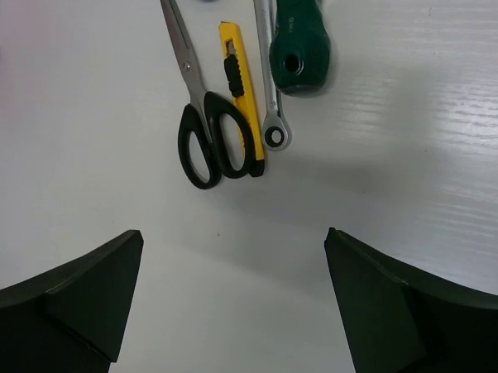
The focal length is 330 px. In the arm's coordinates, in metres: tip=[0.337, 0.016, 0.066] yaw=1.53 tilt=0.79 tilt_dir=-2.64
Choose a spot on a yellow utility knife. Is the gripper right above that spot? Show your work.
Yellow utility knife: at (246, 96)
Where the gripper would land: (288, 202)
Gap right in the picture ≈ -0.027 m
Gap up in the picture ≈ 0.069 m
Picture right, in the arm's axes = (cos(yaw), sin(yaw)) = (cos(1.53), sin(1.53)) = (0.041, 0.999)
Picture up, in the arm's axes = (-sin(yaw), cos(yaw)) = (-0.999, 0.041)
Move = gap right × picture right + gap up × picture up = -0.027 × (0.041, 0.999) + 0.069 × (-0.999, 0.041) = (-0.070, -0.024) m
Target = tip + move = (0.337, 0.016) + (-0.070, -0.024) = (0.267, -0.008) m
Distance to move = √((-0.070)² + (-0.024)²) = 0.074 m
Lined up (within 0.02 m)? 0.074 ≥ 0.02, so no
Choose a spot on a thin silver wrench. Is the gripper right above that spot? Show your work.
Thin silver wrench: at (270, 112)
Where the gripper would land: (288, 202)
Gap right in the picture ≈ -0.011 m
Gap up in the picture ≈ 0.059 m
Picture right, in the arm's axes = (cos(yaw), sin(yaw)) = (cos(1.53), sin(1.53)) = (0.041, 0.999)
Picture up, in the arm's axes = (-sin(yaw), cos(yaw)) = (-0.999, 0.041)
Move = gap right × picture right + gap up × picture up = -0.011 × (0.041, 0.999) + 0.059 × (-0.999, 0.041) = (-0.059, -0.009) m
Target = tip + move = (0.337, 0.016) + (-0.059, -0.009) = (0.278, 0.007) m
Distance to move = √((-0.059)² + (-0.009)²) = 0.060 m
Lined up (within 0.02 m)? 0.060 ≥ 0.02, so no
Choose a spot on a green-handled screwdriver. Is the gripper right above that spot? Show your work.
Green-handled screwdriver: at (299, 46)
Where the gripper would land: (288, 202)
Gap right in the picture ≈ 0.015 m
Gap up in the picture ≈ 0.090 m
Picture right, in the arm's axes = (cos(yaw), sin(yaw)) = (cos(1.53), sin(1.53)) = (0.041, 0.999)
Picture up, in the arm's axes = (-sin(yaw), cos(yaw)) = (-0.999, 0.041)
Move = gap right × picture right + gap up × picture up = 0.015 × (0.041, 0.999) + 0.090 × (-0.999, 0.041) = (-0.089, 0.019) m
Target = tip + move = (0.337, 0.016) + (-0.089, 0.019) = (0.248, 0.035) m
Distance to move = √((-0.089)² + 0.019²) = 0.091 m
Lined up (within 0.02 m)? 0.091 ≥ 0.02, so no
